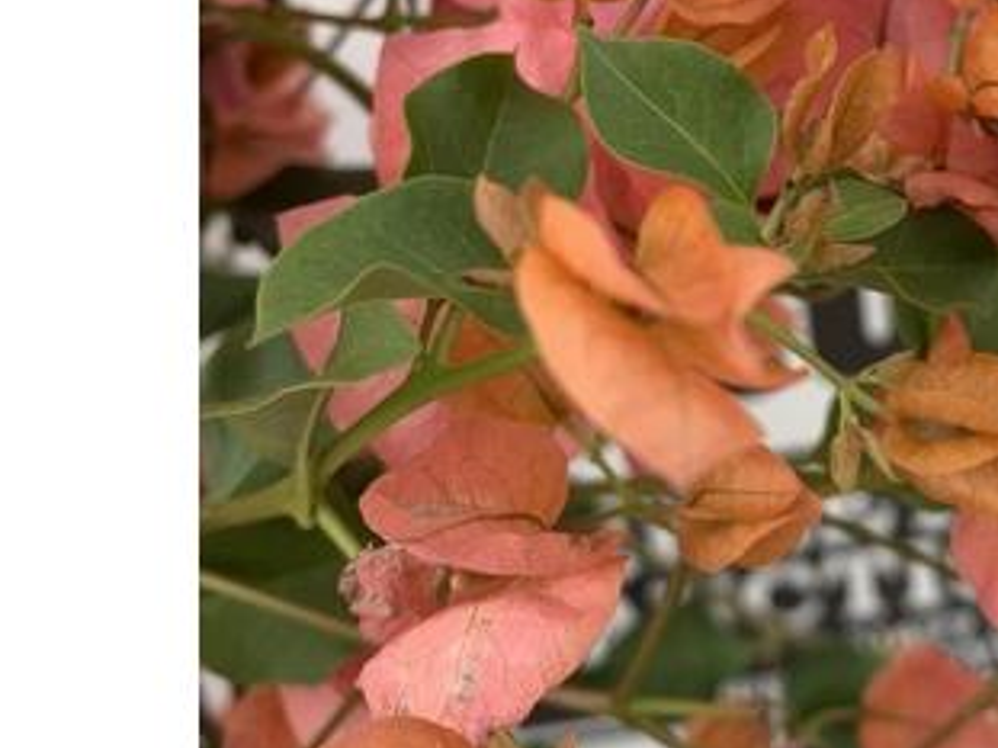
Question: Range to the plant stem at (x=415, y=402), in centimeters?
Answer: approx. 41.0 cm

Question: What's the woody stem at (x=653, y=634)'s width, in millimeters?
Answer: approx. 4 mm

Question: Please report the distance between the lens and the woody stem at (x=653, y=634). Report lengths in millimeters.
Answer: approx. 481 mm

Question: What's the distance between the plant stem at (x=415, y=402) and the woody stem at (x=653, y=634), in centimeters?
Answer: approx. 9.1 cm

